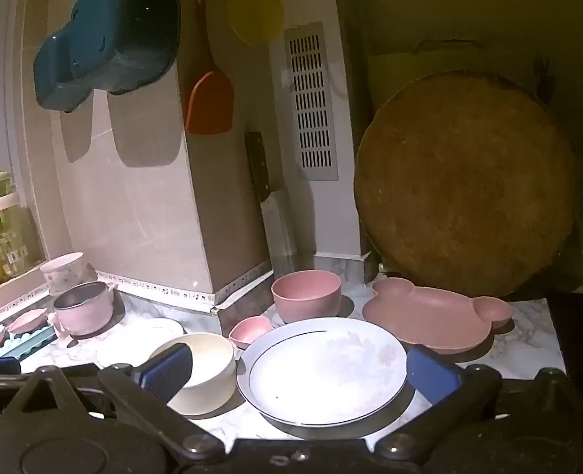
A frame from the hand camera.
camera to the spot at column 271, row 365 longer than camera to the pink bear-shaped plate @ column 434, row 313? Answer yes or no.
no
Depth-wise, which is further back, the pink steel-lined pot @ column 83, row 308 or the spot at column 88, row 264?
the spot at column 88, row 264
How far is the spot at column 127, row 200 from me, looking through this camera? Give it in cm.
54.0 cm
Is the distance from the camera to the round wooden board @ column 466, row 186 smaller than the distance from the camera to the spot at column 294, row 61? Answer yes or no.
yes
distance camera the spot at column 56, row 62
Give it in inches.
17.4 in
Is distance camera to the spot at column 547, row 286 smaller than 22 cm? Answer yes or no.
no
